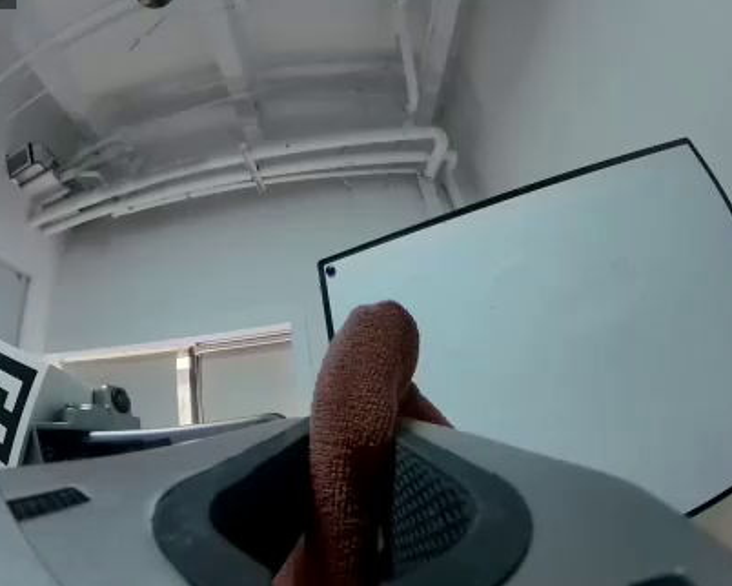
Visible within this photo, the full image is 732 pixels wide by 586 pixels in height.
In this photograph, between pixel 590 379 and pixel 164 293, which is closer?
pixel 590 379

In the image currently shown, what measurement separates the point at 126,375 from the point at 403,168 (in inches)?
104.31

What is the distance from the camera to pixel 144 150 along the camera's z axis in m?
1.891

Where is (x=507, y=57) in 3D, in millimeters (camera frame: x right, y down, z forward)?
(916, -1475, 1314)

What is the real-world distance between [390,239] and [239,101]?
200.8 cm

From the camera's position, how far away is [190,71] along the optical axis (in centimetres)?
155.9

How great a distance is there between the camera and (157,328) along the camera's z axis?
1.603 metres

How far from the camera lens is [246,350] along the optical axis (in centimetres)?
178.7

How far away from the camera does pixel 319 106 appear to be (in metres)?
2.106

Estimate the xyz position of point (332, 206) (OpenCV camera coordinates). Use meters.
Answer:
(-0.247, -0.646, 1.980)

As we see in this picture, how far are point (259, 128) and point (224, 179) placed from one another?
747 millimetres

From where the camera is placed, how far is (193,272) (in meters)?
1.750

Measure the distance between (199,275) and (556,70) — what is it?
98.94 inches

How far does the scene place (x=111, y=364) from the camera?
63.51 inches

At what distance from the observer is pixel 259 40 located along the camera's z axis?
1.482 meters

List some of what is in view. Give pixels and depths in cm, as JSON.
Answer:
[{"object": "folded cloth", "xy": [354, 439], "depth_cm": 7.9}]

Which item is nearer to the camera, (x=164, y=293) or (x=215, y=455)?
(x=215, y=455)
